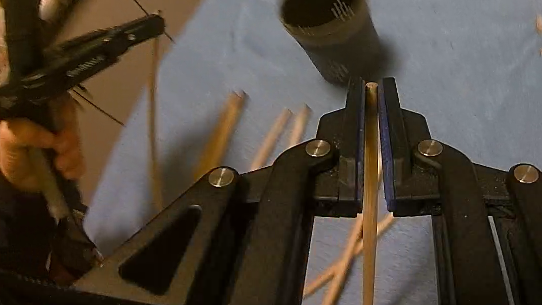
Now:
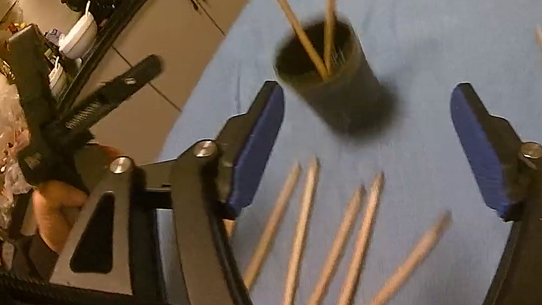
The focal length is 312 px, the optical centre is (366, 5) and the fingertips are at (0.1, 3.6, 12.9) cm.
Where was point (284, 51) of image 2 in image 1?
out of view
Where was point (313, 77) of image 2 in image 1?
[314, 24]
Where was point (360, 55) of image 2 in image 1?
[365, 11]
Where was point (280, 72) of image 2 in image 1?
[283, 14]
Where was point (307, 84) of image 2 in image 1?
[308, 31]
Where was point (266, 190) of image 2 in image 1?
[252, 131]
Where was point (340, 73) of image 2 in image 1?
[343, 25]
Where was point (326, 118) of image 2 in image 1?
[321, 66]
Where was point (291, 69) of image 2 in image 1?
[294, 13]
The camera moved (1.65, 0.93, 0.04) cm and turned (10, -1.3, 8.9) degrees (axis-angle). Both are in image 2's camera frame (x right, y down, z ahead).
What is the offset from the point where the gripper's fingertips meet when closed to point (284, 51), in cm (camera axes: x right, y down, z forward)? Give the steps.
In image 1: out of view, so can't triangulate
Estimated depth: about 29.0 cm
Right of the camera: about -7.9 cm
Down from the camera: about 4.4 cm
From the fingertips = (right, down, depth) - fingertips = (-7.9, 4.4, 29.0) - (0.1, 3.6, 12.9) = (-8.0, 0.8, 16.1) cm
Between the fingers? no
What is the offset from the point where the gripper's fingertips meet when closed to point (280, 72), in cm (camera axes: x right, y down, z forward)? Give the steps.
In image 1: (283, 14)
Lens distortion: too large to triangulate
Estimated depth: about 27.1 cm
Right of the camera: about -7.9 cm
Down from the camera: about 6.0 cm
From the fingertips = (right, down, depth) - fingertips = (-7.9, 6.0, 27.1) - (0.1, 3.6, 12.9) = (-8.0, 2.4, 14.2) cm
Between the fingers? no
